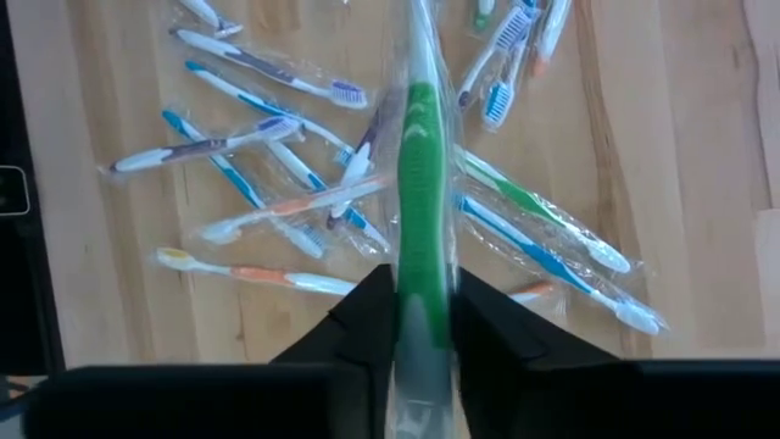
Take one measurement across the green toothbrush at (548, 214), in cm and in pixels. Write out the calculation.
Physical span ≈ 14.2 cm
Opposite edges: (462, 157), (629, 269)
Span in the image = √((629 − 462)² + (269 − 157)²) = 201 px
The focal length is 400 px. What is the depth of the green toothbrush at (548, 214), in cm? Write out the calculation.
Distance from the camera = focal length × physical span / span in the image = 400 × 14.2 / 201 = 28.3 cm
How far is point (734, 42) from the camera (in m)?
0.271
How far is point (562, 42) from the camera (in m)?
0.288
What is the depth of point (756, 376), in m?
0.035
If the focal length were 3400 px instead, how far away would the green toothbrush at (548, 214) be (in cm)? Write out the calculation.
Distance from the camera = focal length × physical span / span in the image = 3400 × 14.2 / 201 = 240.2 cm
